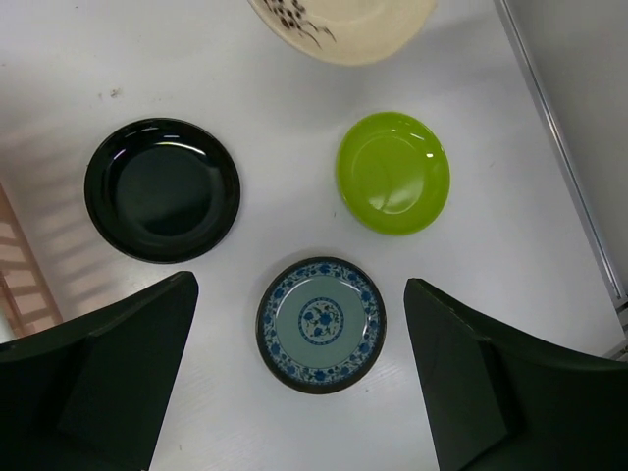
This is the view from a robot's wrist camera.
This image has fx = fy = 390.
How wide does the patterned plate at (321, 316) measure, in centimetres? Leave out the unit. 14.8
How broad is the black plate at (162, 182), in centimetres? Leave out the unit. 14.9
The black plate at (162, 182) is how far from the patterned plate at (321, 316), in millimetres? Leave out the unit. 225
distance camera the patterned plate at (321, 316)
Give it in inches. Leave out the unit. 17.3
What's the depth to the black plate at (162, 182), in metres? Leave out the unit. 0.399
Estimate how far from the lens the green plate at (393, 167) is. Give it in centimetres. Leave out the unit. 47.5
